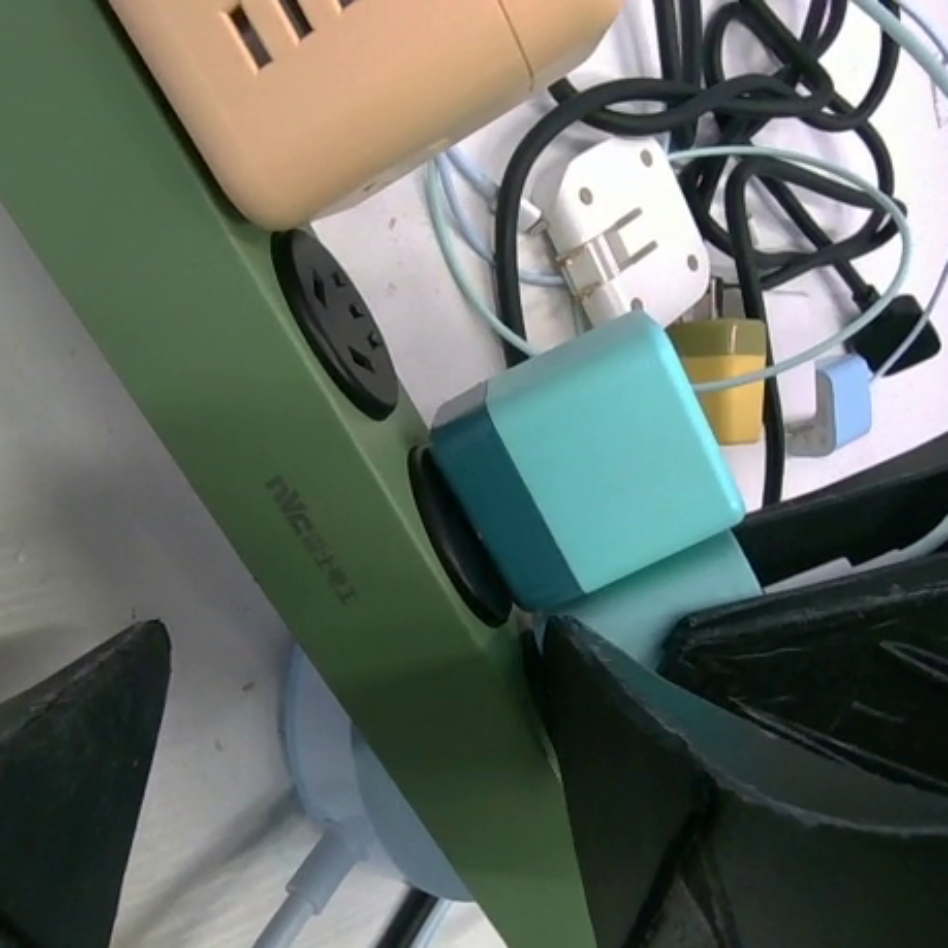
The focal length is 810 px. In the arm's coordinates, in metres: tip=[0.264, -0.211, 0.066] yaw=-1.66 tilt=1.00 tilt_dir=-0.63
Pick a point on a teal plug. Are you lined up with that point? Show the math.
Teal plug: pixel (583, 465)
Spot straight below the gripper: (357, 631)
Gap right in the image ≈ 0.022 m
Gap up in the image ≈ 0.030 m
Image right, in the arm's axes = (cos(yaw), sin(yaw)) = (cos(-1.66), sin(-1.66)) = (-0.089, -0.996)
Image up, in the arm's axes = (-sin(yaw), cos(yaw)) = (0.996, -0.089)
Move = gap right * image right + gap up * image up = 0.022 * (-0.089, -0.996) + 0.030 * (0.996, -0.089) = (0.028, -0.025) m
Target = tip + move = (0.264, -0.211) + (0.028, -0.025) = (0.292, -0.236) m
Length of the move = sqrt(0.028^2 + (-0.025)^2) = 0.038 m
Lined up (within 0.02 m)? 0.038 >= 0.02, so no
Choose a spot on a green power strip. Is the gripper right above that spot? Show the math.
Green power strip: pixel (38, 79)
Spot straight below the gripper: (357, 631)
Gap right in the image ≈ -0.056 m
Gap up in the image ≈ 0.080 m
Image right, in the arm's axes = (cos(yaw), sin(yaw)) = (cos(-1.66), sin(-1.66)) = (-0.089, -0.996)
Image up, in the arm's axes = (-sin(yaw), cos(yaw)) = (0.996, -0.089)
Move = gap right * image right + gap up * image up = -0.056 * (-0.089, -0.996) + 0.080 * (0.996, -0.089) = (0.085, 0.049) m
Target = tip + move = (0.264, -0.211) + (0.085, 0.049) = (0.349, -0.162) m
Length of the move = sqrt(0.085^2 + 0.049^2) = 0.098 m
Lined up (within 0.02 m)? 0.098 >= 0.02, so no
